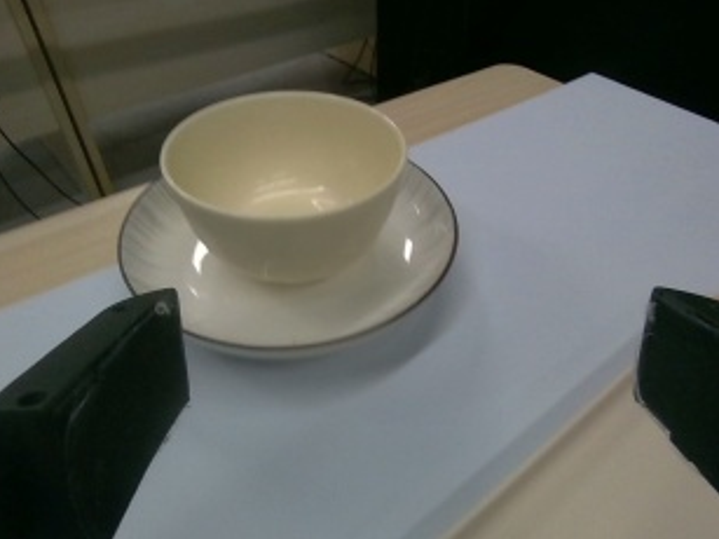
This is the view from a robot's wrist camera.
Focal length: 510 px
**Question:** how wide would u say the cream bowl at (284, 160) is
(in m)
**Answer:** Approximately 0.100 m

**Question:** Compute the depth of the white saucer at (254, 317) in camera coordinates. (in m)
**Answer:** Approximately 0.256 m

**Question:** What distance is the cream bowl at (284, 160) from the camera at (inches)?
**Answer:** Approximately 12.1 in

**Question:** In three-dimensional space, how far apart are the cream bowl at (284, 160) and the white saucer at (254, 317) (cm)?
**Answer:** Approximately 10.4 cm

